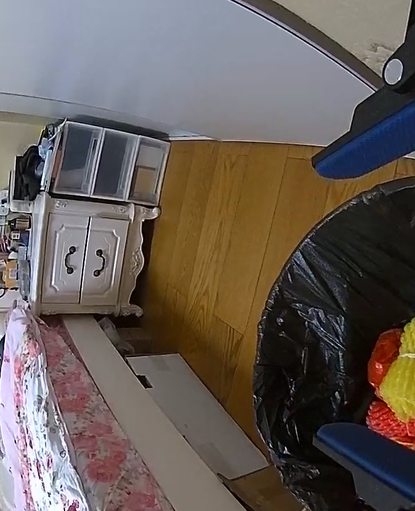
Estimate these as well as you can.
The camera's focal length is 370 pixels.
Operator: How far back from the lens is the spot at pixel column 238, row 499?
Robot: around 81.4cm
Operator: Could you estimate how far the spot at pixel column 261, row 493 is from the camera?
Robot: around 85.2cm
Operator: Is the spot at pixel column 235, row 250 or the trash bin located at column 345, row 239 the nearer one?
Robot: the trash bin located at column 345, row 239
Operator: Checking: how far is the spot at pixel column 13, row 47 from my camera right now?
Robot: around 50.6cm
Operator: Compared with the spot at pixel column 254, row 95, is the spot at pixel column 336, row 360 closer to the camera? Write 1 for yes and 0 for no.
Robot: 1
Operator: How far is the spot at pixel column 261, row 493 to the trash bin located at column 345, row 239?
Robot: around 87.5cm
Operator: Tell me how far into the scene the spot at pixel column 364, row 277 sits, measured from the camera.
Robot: around 27.8cm
